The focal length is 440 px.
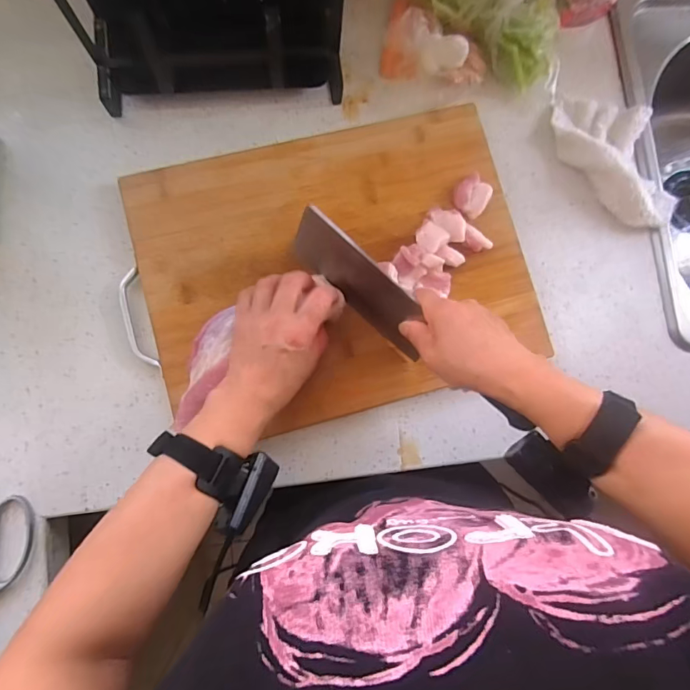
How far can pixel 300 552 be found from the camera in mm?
208

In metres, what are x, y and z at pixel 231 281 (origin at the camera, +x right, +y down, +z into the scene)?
(-0.116, -0.065, 0.455)

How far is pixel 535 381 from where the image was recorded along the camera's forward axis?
0.323 metres

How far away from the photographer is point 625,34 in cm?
54.5

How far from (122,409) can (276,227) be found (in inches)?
9.55

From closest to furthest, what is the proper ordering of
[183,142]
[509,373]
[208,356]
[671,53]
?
[509,373], [208,356], [183,142], [671,53]

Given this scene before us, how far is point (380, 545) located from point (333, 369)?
262 millimetres

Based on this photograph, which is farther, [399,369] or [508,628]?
[399,369]

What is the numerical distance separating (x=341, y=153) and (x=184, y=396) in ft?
0.985

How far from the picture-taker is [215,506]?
1.116ft

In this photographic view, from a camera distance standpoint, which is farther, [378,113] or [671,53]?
[671,53]

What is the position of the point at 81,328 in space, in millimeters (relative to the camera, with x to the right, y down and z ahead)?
(-269, -16, 452)

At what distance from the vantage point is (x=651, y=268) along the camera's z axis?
1.685 feet

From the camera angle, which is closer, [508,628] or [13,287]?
[508,628]

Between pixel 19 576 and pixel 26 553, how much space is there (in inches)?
0.81

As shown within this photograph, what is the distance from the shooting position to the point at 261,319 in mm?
388

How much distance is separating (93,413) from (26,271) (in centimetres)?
16.1

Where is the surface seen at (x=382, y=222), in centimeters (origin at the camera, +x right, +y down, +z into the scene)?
(4.1, -13.3, 48.0)

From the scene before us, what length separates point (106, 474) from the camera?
1.444 feet

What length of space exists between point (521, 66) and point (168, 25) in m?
0.378

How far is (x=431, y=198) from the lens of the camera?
0.483 metres

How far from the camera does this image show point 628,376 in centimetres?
49.4

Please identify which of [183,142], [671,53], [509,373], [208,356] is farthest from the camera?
[671,53]
